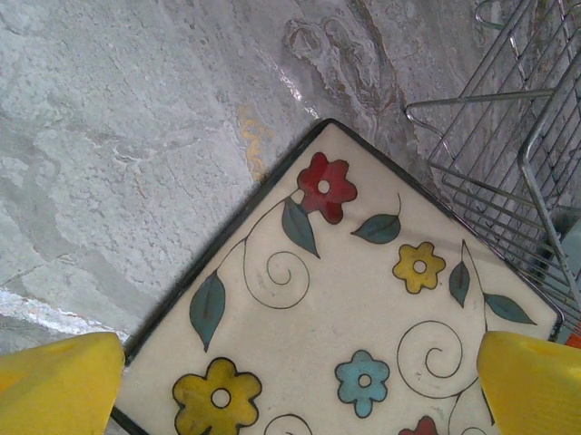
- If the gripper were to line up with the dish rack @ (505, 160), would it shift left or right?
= right
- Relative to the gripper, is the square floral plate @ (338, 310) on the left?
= no
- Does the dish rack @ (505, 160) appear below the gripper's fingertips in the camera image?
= no
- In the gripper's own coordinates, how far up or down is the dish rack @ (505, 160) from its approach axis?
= 3.6 cm down
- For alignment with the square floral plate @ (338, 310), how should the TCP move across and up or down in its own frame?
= 2.4 cm right and 7.6 cm down
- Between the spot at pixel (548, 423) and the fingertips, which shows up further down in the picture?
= the spot at pixel (548, 423)
